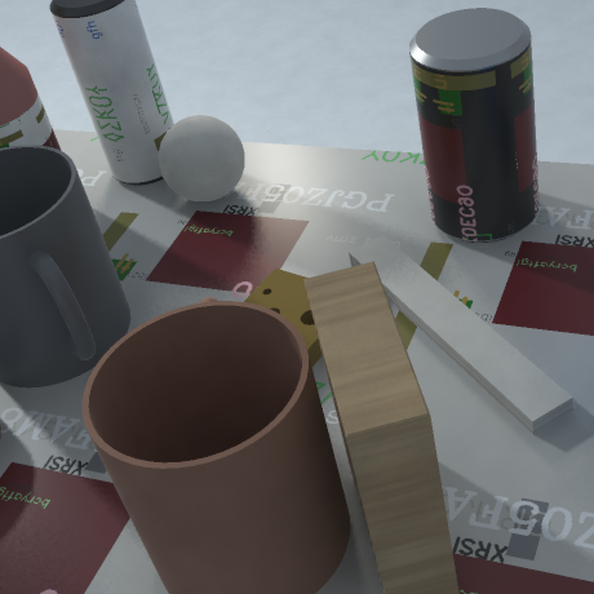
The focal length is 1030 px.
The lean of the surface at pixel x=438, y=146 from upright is 0°.
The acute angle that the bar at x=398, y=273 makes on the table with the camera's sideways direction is 61°.
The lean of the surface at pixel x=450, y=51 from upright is 90°.
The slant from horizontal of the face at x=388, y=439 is 90°.
